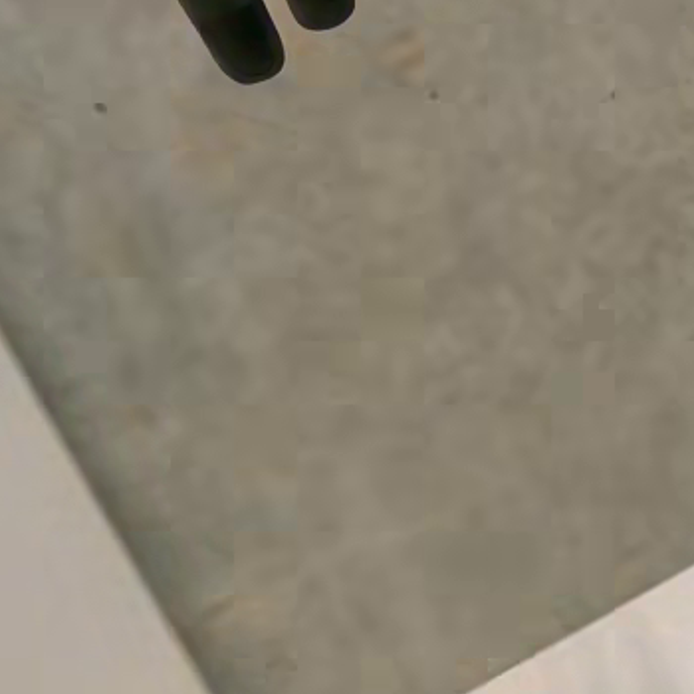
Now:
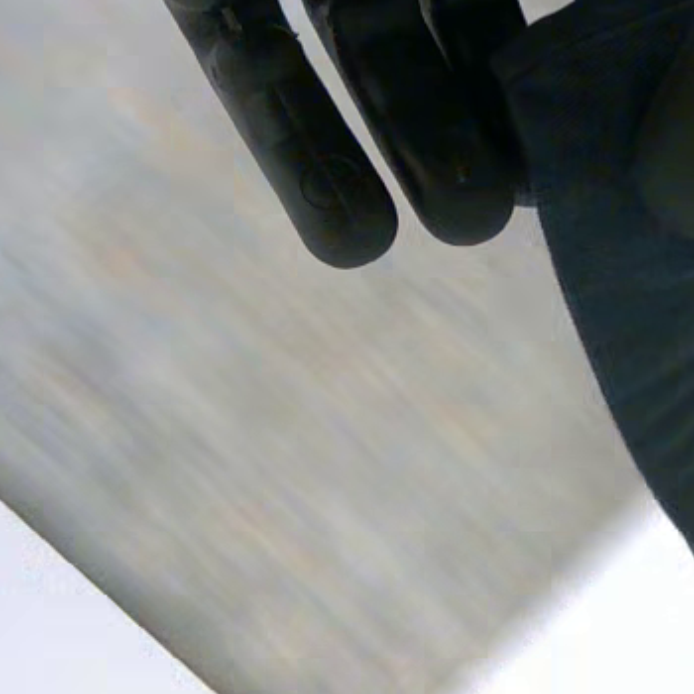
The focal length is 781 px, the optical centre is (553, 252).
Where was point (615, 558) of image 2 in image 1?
[629, 619]
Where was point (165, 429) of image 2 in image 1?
[205, 339]
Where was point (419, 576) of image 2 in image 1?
[417, 573]
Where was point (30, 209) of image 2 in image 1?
[140, 70]
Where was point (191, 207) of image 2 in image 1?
[303, 118]
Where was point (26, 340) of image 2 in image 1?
[93, 203]
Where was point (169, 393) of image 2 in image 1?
[221, 303]
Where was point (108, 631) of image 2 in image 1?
[83, 531]
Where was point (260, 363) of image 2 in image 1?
[323, 302]
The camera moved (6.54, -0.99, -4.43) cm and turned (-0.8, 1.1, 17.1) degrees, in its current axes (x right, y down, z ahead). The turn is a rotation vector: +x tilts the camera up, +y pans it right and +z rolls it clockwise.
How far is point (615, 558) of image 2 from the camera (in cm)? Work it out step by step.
In image 1: (629, 619)
Lens distortion: small
Corrected for the turn = (629, 619) rotated by (0.8, -1.1, -17.1) degrees = (716, 569)
Disparity in x = 716 − 615 = 101 px
Pixels from centre = 716 − 553 = 163 px
Depth = (focal length × move right − pixels from centre × move ahead) ÷ disparity = (781 × 6.54 − 163 × (-4.43)) ÷ 101 = (5107.74 − (-722.09)) ÷ 101 = 5829.83 ÷ 101 = 57.7 cm
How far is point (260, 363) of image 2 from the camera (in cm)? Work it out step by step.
In image 1: (323, 302)
Lens distortion: small
Corrected for the turn = (323, 302) rotated by (0.8, -1.1, -17.1) degrees = (331, 359)
Disparity in x = 331 − 260 = 71 px
Pixels from centre = 331 − 553 = -222 px
Depth = (focal length × move right − pixels from centre × move ahead) ÷ disparity = (781 × 6.54 − (-222) × (-4.43)) ÷ 71 = (5107.74 − 983.46) ÷ 71 = 4124.28 ÷ 71 = 58.1 cm
